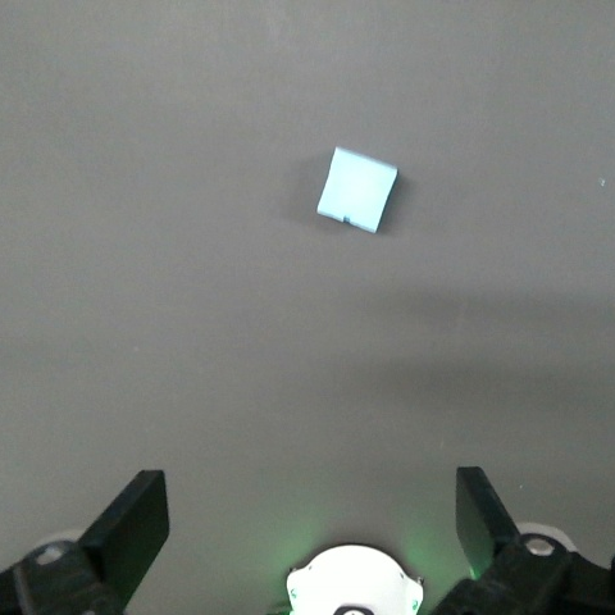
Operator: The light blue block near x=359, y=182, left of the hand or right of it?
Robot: Right
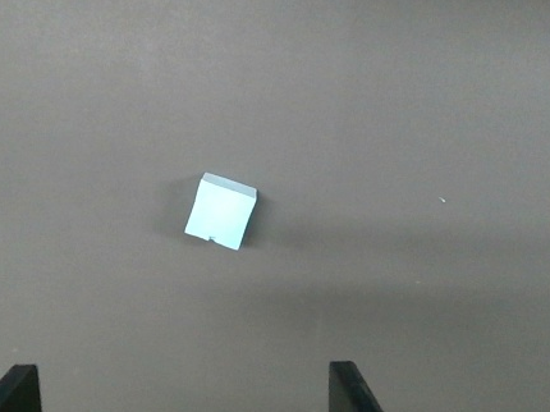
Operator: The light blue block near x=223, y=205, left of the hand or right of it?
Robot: Right
